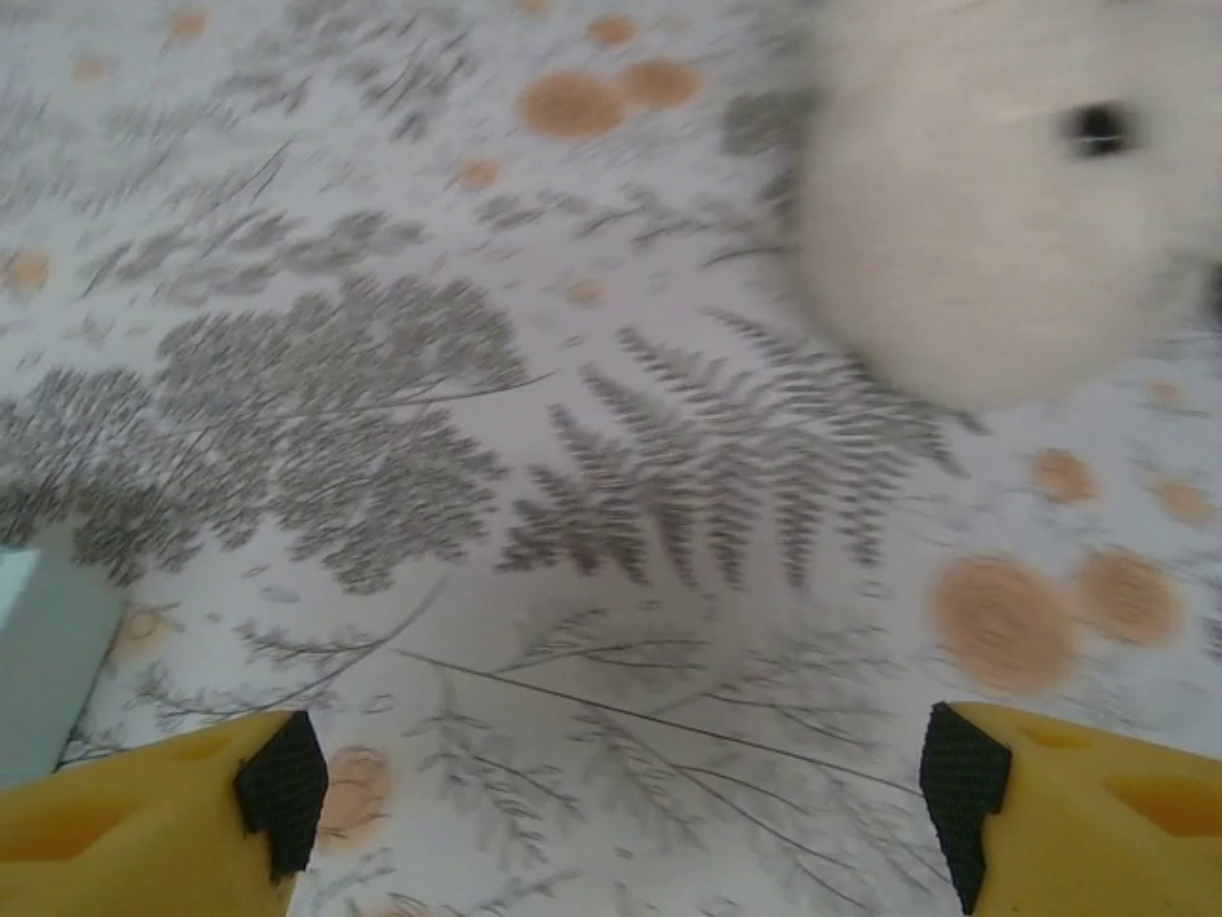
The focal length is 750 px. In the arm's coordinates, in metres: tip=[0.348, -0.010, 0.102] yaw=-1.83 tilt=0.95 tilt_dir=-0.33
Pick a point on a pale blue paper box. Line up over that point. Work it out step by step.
Pale blue paper box: at (62, 619)
Spot straight below the gripper: (587, 804)
Error right in the picture ≈ -0.117 m
Error up in the picture ≈ 0.035 m
Picture right, in the arm's axes = (cos(yaw), sin(yaw)) = (cos(-1.83), sin(-1.83)) = (-0.256, -0.967)
Picture up, in the arm's axes = (-sin(yaw), cos(yaw)) = (0.967, -0.256)
Move = error right * picture right + error up * picture up = -0.117 * (-0.256, -0.967) + 0.035 * (0.967, -0.256) = (0.064, 0.104) m
Target = tip + move = (0.348, -0.010) + (0.064, 0.104) = (0.412, 0.094) m
Length of the move = sqrt(0.064^2 + 0.104^2) = 0.122 m
Already lined up (within 0.02 m)? 0.122 >= 0.02, so no
